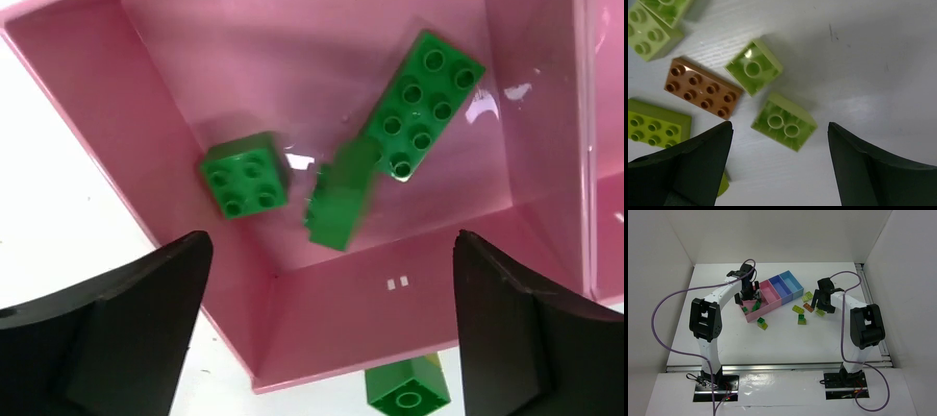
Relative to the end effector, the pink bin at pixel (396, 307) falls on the right.
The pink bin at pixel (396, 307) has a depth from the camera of 192 millimeters.
